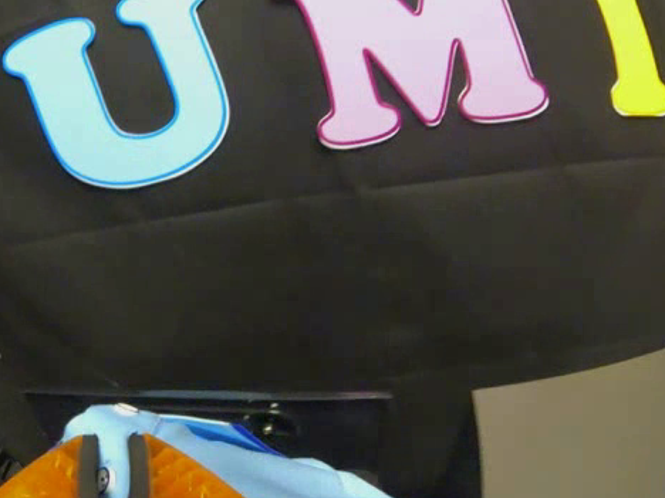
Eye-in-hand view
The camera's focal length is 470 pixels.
1. Which one is deeper in the image, the point at (313, 16) or the point at (330, 275)?
the point at (330, 275)
2. What's the depth of the point at (162, 341) in this frame? Roughly is fine.
76 cm
3. Is the point at (306, 223) more than 35 cm from where the picture was taken?
yes
4. The point at (479, 56) is how far from the camera? Roughly is fine.
60 cm
5. Depth of the point at (229, 126) from the viewer? Roughly is fine.
62 cm
6. Measure the straight-line distance from the point at (306, 223) to the point at (313, 16). Roughly is fine.
34 cm
